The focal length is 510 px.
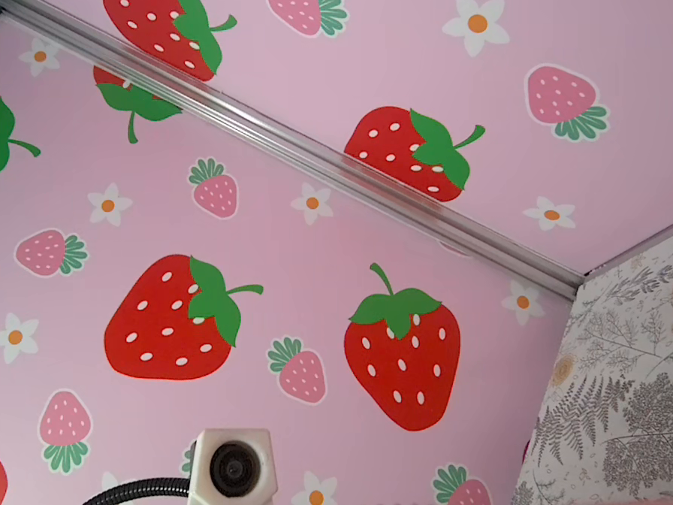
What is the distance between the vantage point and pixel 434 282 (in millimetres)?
783

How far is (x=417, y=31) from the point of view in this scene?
1.907 ft

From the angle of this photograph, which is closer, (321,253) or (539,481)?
(539,481)

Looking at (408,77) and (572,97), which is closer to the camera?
(572,97)

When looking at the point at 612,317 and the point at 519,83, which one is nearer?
the point at 519,83

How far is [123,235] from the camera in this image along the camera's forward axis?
725 mm

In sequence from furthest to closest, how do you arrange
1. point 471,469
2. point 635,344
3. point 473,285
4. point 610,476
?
1. point 473,285
2. point 471,469
3. point 635,344
4. point 610,476

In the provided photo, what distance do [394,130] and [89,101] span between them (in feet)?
1.565

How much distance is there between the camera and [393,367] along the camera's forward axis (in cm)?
72.4

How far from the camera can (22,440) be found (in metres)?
0.601

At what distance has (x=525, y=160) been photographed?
66.1cm

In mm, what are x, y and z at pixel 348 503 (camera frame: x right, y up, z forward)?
(14, -315, 647)

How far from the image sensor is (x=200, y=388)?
0.666m

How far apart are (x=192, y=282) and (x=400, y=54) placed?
1.270 feet

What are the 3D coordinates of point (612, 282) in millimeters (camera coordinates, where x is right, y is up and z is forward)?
(334, -40, 666)

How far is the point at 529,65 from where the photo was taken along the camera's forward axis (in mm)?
560

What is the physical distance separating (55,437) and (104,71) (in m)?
0.538

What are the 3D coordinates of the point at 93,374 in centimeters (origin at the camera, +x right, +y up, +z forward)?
(-33.5, -15.7, 64.7)

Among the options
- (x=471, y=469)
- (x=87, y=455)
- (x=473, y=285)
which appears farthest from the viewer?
(x=473, y=285)

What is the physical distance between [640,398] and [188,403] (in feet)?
1.696

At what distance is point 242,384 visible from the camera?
678 mm

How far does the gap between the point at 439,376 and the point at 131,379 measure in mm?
434

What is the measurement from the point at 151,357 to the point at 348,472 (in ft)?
1.016
